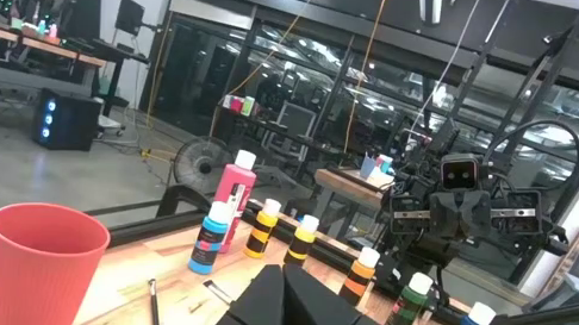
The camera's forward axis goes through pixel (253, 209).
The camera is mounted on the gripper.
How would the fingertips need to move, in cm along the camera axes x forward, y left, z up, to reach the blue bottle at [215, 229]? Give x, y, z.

(40.5, 6.0, -0.7)

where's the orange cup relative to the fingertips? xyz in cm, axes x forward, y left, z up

(18.9, 16.7, -0.5)

